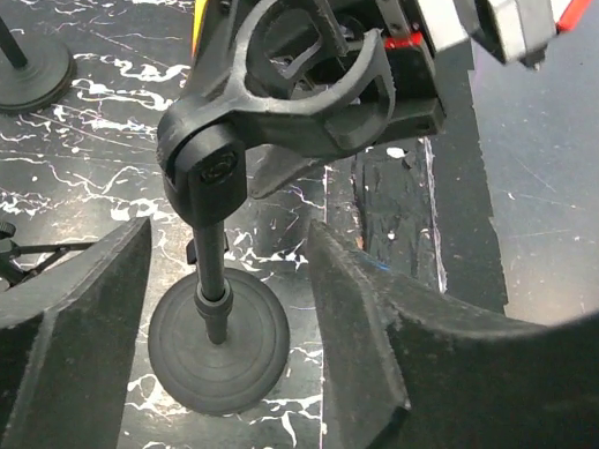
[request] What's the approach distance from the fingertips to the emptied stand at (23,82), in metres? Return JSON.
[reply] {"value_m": 0.310}
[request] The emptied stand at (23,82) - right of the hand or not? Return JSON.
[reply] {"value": false}
